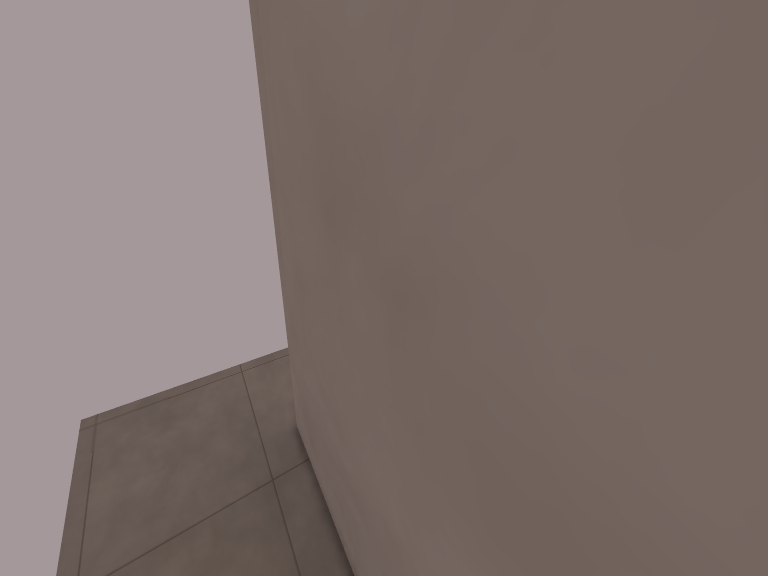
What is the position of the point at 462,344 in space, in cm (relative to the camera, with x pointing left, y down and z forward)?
(-5.7, 4.1, 19.8)

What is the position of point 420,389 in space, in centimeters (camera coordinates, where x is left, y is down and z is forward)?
(-3.5, 9.8, 26.3)

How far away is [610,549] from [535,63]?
0.795 feet

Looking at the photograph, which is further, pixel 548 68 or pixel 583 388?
pixel 583 388

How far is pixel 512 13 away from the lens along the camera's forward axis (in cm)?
12.0

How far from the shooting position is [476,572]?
25.9cm

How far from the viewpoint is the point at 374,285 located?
289 mm

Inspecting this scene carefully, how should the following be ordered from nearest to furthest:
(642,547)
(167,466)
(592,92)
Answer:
(592,92), (642,547), (167,466)

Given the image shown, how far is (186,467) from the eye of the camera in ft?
3.46

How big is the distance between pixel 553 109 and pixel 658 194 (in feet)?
0.18

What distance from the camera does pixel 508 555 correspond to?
21.3 centimetres

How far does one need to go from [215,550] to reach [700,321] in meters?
1.34

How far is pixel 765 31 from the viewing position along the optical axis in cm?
7.2

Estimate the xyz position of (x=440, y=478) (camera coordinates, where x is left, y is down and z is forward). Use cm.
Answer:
(-5.7, 19.1, 27.2)

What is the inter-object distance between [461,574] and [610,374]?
308mm

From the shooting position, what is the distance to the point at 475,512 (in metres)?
0.24

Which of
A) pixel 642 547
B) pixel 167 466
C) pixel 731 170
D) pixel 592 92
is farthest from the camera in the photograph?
pixel 167 466

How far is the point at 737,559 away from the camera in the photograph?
102mm

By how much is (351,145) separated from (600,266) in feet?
0.75

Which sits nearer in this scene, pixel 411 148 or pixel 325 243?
pixel 411 148

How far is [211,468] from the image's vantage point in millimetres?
1064

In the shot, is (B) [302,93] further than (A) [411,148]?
Yes

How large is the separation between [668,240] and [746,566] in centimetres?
12.5
